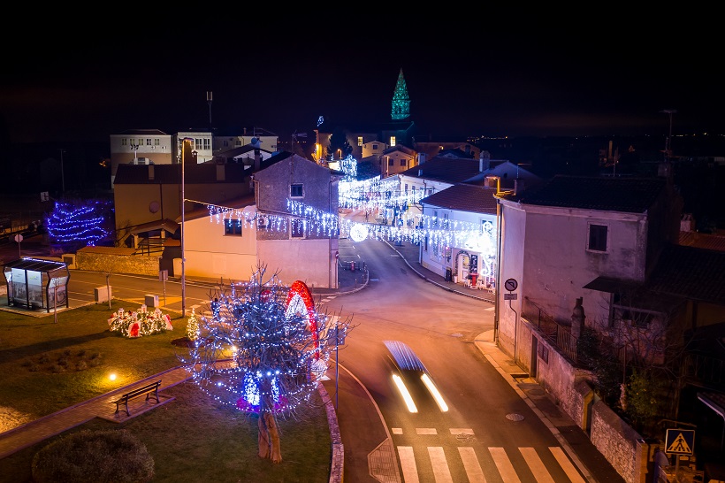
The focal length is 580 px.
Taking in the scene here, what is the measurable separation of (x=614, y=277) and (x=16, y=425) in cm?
2071

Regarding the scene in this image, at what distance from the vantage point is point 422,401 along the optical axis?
2048 centimetres

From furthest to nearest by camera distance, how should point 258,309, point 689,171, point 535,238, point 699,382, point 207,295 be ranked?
point 689,171 > point 207,295 > point 535,238 > point 699,382 > point 258,309

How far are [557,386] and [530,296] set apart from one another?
495 centimetres

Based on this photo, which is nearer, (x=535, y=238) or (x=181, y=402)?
(x=181, y=402)

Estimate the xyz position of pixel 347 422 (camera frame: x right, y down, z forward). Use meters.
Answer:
(-0.47, 5.83, 18.67)

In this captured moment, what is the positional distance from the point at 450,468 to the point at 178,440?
7471 mm

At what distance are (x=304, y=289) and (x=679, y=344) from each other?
1268 cm

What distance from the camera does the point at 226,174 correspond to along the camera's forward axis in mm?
47812

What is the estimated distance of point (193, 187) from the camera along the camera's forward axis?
4581 centimetres

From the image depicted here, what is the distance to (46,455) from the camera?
43.1 ft

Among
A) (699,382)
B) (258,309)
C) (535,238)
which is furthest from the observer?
(535,238)

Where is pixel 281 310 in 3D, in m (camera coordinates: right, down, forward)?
(-2.07, 1.75, 14.82)

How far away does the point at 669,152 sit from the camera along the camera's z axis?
26.5m

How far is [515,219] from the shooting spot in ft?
84.3

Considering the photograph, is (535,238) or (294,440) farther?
(535,238)

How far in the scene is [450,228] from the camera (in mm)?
41531

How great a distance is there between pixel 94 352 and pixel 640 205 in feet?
72.1

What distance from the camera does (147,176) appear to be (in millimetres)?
47938

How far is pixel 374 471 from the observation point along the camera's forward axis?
15.5 metres

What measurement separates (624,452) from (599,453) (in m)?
1.60

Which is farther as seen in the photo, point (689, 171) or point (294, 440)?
point (689, 171)

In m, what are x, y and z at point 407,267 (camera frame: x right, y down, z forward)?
(3.54, 2.07, 45.88)
